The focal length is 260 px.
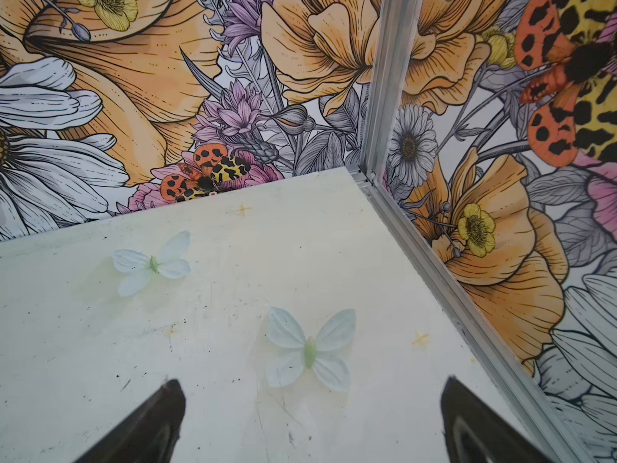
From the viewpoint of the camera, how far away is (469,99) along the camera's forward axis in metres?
0.307

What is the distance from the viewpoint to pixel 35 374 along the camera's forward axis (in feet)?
0.874

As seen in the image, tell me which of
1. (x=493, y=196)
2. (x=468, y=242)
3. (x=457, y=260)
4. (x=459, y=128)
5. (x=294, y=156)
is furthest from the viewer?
(x=294, y=156)

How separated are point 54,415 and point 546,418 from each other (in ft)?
1.667

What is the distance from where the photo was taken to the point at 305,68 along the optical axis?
38.9cm

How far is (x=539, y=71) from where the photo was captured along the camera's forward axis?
23.5 centimetres

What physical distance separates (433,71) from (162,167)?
0.414m

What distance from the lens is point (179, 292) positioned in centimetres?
32.6

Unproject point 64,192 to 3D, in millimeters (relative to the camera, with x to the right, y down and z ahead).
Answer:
(-364, -54, 395)

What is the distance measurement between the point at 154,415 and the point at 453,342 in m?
0.295

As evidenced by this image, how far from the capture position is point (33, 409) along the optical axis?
0.246 m

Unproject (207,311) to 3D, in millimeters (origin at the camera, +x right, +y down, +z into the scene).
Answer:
(-120, 90, 308)

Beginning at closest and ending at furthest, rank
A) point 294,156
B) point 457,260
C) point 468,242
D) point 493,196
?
point 493,196, point 468,242, point 457,260, point 294,156

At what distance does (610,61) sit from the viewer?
0.629 ft

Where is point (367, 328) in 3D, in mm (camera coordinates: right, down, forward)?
(67, 104, 291)

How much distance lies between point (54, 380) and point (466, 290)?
1.644ft

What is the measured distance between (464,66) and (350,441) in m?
0.388

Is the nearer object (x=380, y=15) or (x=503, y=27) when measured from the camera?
(x=503, y=27)

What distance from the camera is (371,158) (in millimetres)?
505

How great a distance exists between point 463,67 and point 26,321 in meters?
0.579

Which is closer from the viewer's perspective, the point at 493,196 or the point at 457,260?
the point at 493,196

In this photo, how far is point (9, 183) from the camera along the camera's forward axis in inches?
14.37

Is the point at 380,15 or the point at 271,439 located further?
the point at 380,15
